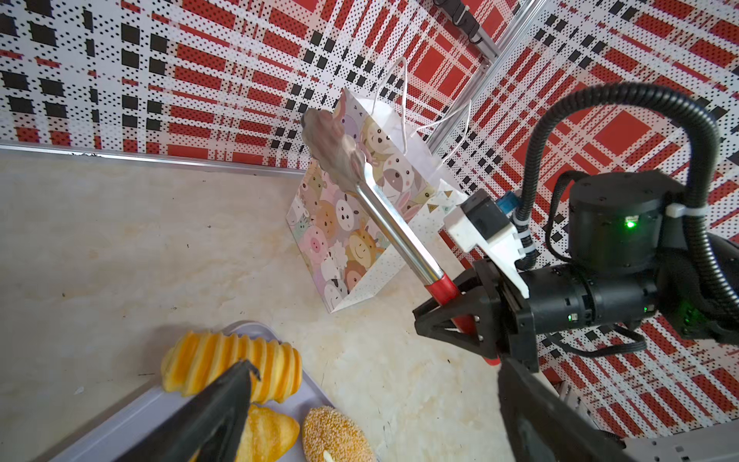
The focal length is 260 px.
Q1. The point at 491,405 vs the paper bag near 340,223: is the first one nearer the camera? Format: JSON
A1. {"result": false}

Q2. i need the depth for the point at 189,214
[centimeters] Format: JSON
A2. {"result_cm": 41.8}

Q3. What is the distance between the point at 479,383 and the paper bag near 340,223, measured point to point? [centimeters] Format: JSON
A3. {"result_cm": 41.2}

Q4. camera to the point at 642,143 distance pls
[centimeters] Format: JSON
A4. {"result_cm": 56.8}

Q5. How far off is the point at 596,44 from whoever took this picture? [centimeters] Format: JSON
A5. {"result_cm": 61.0}

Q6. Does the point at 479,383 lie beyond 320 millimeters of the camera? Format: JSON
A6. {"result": true}

